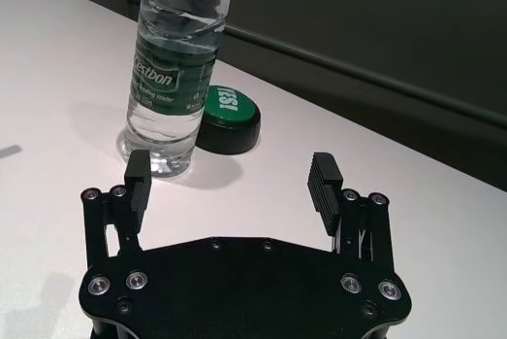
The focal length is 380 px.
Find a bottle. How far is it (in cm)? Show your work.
Pixel: (175, 43)
Opposite edges: (138, 17), (222, 32)
Apparent size = sqrt((222 - 138)**2 + (32 - 17)**2) = 85 px
Real size ~ 5.9 cm
Distance = focal length * real size / apparent size = 380 * 5.9 / 85 = 26.4 cm
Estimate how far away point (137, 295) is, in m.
0.099
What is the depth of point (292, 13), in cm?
93.0
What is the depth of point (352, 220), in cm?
13.7
